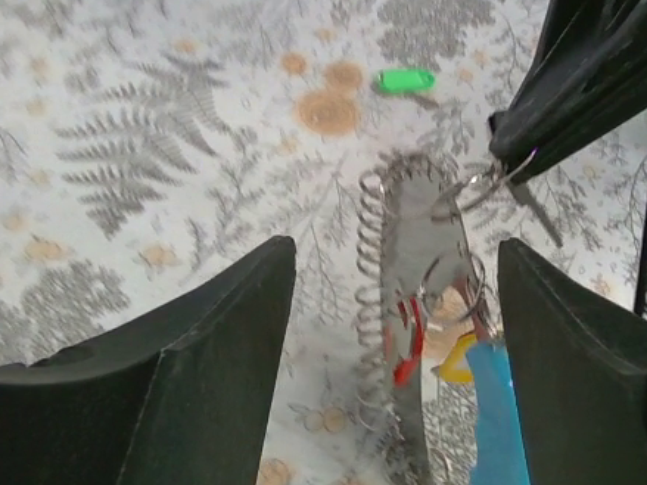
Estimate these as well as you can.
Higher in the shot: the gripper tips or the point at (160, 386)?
the gripper tips
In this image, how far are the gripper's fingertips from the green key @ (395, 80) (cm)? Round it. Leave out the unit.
30
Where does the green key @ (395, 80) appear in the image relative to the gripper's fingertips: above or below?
above
